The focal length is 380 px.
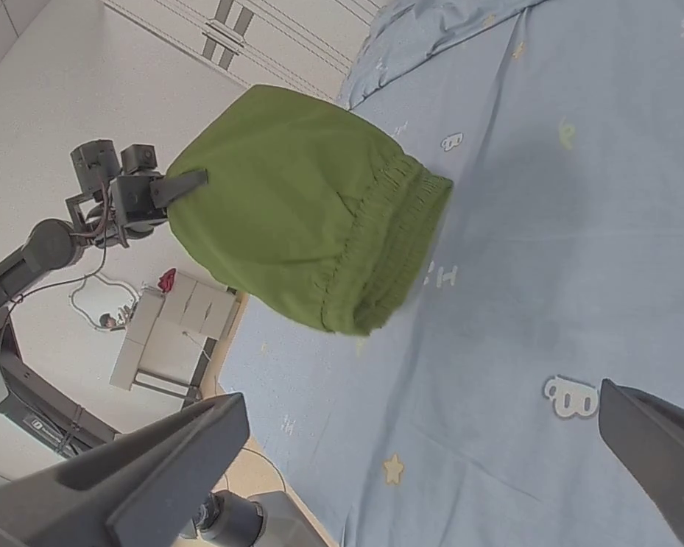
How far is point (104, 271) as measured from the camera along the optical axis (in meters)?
3.254

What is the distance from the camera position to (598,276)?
292 millimetres

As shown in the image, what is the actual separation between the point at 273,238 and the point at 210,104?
11.370 feet

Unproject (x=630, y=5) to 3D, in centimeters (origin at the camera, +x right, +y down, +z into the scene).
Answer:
(36.5, -34.0, 32.5)

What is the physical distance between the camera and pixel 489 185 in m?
0.461

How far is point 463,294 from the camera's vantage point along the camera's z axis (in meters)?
0.436

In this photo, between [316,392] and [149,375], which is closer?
[316,392]

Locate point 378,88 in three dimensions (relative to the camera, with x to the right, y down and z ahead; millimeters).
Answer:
(94, -537, 1031)

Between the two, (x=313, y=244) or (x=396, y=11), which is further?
(x=396, y=11)

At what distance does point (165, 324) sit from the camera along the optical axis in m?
3.326

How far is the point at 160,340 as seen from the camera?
10.930 ft

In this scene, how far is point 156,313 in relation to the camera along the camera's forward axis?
126.96 inches

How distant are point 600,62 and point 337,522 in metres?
0.681

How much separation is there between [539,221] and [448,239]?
0.139 m

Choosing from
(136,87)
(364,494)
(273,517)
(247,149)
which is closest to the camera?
(247,149)

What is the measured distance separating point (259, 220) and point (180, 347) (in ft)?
11.281

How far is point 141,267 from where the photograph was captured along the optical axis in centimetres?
337.2

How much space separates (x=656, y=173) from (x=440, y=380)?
31.1 centimetres

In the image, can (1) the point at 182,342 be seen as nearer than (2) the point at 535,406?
No

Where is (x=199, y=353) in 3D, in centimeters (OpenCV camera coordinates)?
(-131.2, 73.9, 349.7)

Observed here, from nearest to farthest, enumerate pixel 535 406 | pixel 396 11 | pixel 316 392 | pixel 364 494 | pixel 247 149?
pixel 535 406 → pixel 247 149 → pixel 364 494 → pixel 316 392 → pixel 396 11

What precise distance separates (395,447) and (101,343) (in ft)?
11.616

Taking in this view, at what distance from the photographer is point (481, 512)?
31.1cm
